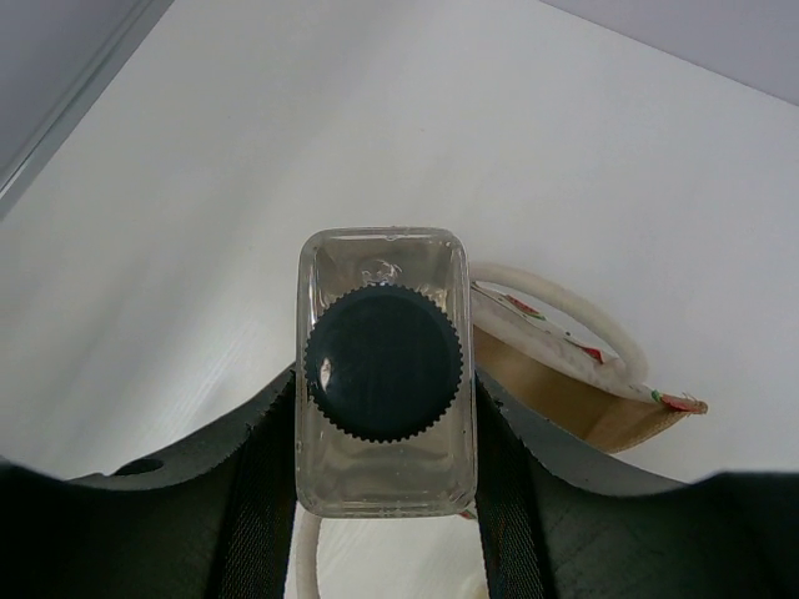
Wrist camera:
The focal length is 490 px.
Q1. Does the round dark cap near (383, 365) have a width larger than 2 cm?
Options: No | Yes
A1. Yes

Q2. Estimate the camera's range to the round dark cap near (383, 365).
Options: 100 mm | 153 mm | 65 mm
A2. 100 mm

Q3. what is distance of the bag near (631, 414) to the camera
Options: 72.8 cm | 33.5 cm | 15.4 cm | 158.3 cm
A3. 33.5 cm

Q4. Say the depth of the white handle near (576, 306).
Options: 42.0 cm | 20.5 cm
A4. 42.0 cm

